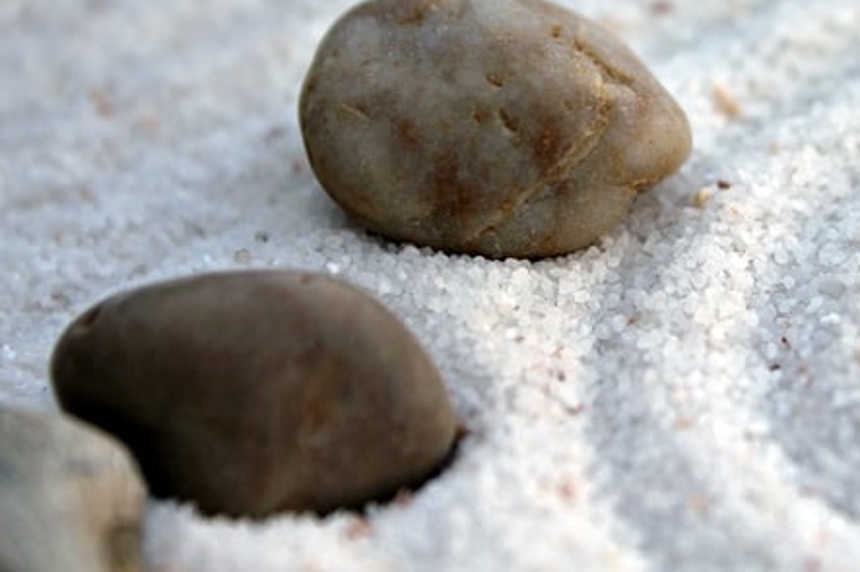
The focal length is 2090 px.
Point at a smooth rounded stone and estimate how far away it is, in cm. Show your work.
Pixel: (261, 392)
Endpoints: (55, 357), (455, 423)
Span in pixels = sqrt((455 - 55)^2 + (423 - 357)^2) = 405 px
Actual span: about 3.0 cm
Depth = focal length * actual span / span in pixels = 2090 * 3.0 / 405 = 15.5 cm
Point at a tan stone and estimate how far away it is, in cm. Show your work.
Pixel: (486, 119)
Endpoints: (303, 92), (688, 150)
Span in pixels = sqrt((688 - 303)^2 + (150 - 92)^2) = 389 px
Actual span: about 3.2 cm
Depth = focal length * actual span / span in pixels = 2090 * 3.2 / 389 = 17.2 cm
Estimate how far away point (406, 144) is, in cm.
17.3
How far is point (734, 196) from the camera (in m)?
0.184
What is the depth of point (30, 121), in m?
0.207
